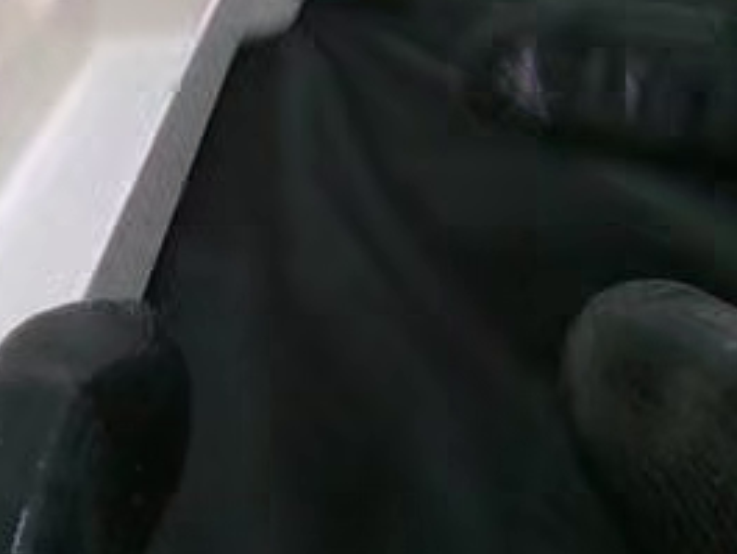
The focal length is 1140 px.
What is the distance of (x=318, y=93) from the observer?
385 mm

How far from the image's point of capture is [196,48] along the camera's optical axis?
12.66 inches

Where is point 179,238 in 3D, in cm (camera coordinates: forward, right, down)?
(29.6, -5.0, -1.0)

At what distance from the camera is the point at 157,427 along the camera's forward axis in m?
0.084

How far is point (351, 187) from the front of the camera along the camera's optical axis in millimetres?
331

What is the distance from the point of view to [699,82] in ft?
0.625

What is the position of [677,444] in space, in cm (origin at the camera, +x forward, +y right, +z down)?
(8.0, 2.1, 1.2)

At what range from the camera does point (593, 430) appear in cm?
9.6

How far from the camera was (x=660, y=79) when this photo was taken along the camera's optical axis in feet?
0.630

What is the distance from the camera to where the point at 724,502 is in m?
0.074

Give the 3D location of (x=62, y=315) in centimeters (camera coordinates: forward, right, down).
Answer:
(8.8, -2.4, 0.3)

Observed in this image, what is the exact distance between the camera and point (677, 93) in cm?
19.1
